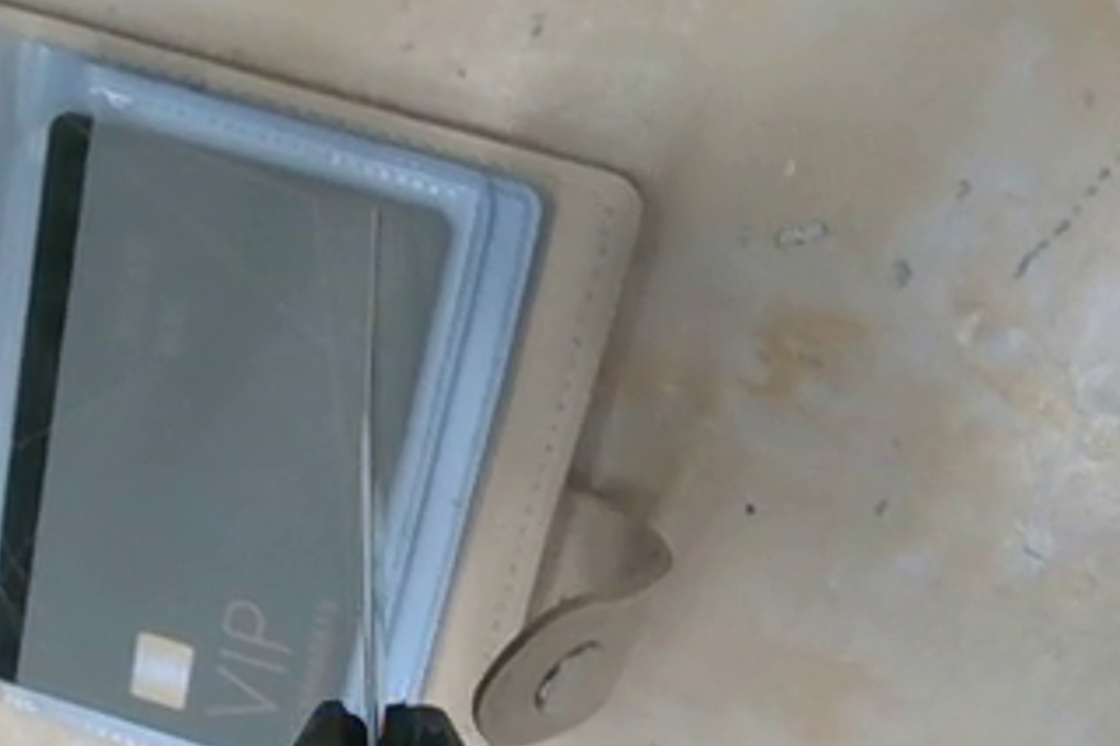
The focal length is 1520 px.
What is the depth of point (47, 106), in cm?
20.3
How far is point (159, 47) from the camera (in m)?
0.198
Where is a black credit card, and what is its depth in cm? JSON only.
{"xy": [236, 274], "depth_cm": 20.0}
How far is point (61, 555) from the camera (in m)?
0.219
